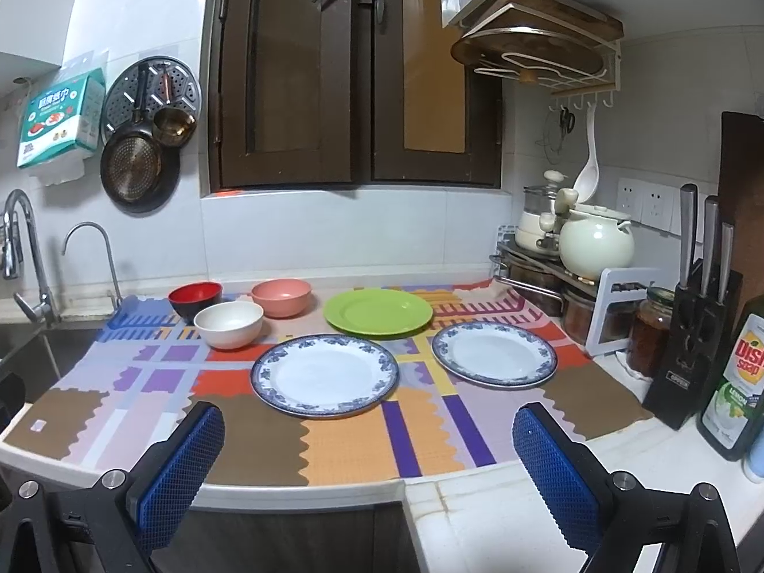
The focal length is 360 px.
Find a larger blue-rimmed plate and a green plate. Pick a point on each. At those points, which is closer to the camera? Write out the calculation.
Larger blue-rimmed plate: pixel (324, 374), depth ≈ 50.3 cm
Green plate: pixel (378, 311), depth ≈ 70.4 cm
Compare the depths: 50.3 < 70.4
Closer to the camera: larger blue-rimmed plate
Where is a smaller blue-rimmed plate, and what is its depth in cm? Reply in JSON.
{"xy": [494, 353], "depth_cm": 55.6}
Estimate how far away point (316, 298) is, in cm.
77.0
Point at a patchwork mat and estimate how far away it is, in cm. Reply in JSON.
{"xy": [249, 437], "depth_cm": 37.4}
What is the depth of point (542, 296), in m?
0.680
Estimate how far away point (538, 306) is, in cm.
69.4
